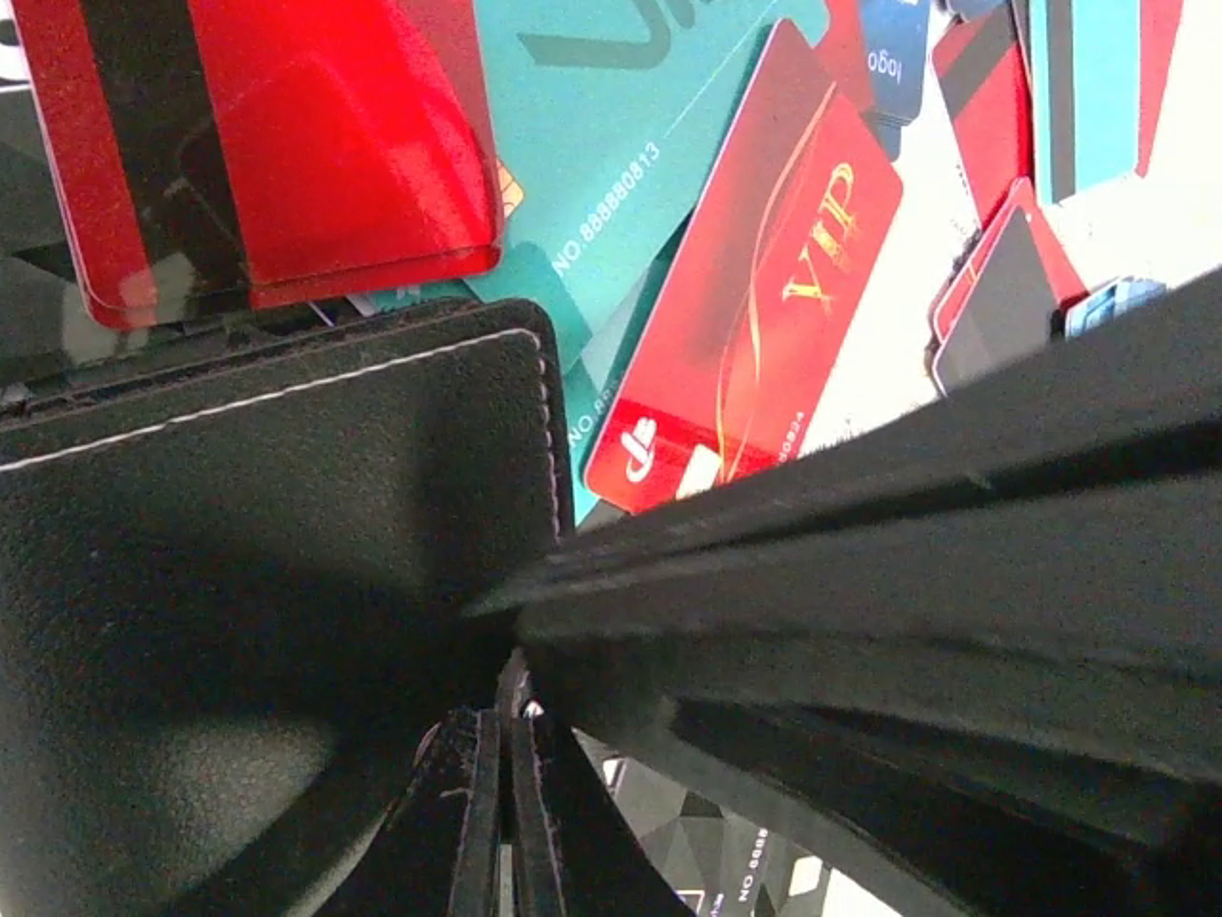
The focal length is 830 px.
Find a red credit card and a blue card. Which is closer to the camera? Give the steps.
Red credit card: at (272, 142), depth ≈ 9.6 cm
Blue card: at (890, 56), depth ≈ 16.4 cm
Compare the depths: 9.6 < 16.4
Answer: red credit card
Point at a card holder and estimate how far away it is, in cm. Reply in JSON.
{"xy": [182, 553], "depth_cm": 8.0}
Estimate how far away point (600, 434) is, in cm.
13.2
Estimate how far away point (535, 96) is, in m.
0.12
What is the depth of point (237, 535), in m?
0.08
